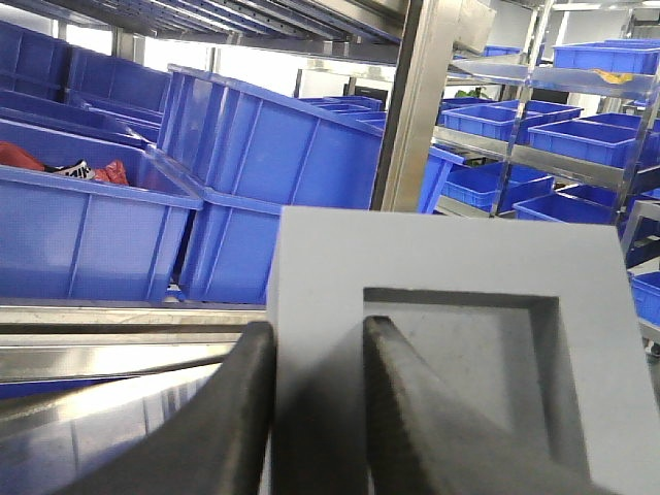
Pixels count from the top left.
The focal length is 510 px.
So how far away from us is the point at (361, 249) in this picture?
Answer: around 128mm
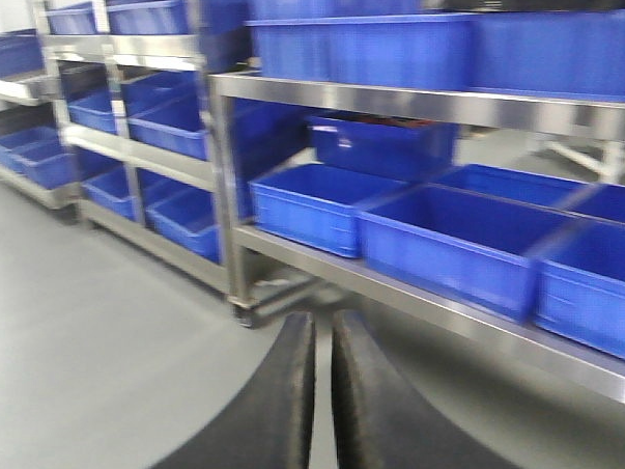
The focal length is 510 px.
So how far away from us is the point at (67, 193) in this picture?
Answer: around 2806mm
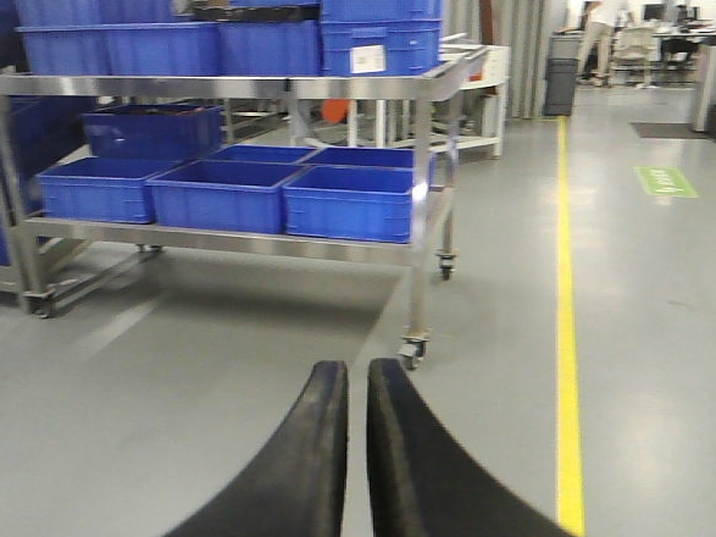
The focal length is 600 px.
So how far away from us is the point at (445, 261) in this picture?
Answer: around 2548mm
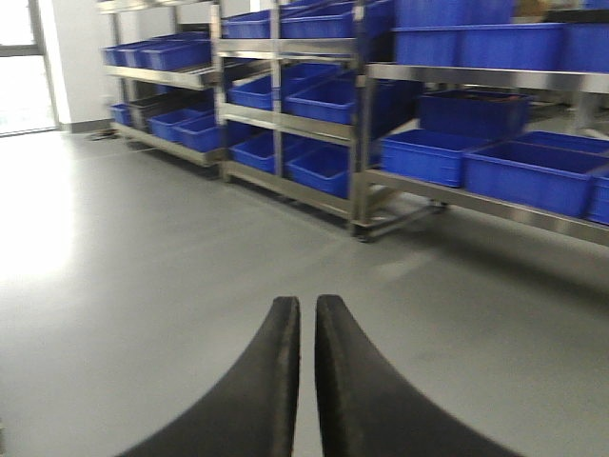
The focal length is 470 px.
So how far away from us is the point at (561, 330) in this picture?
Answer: around 1696mm
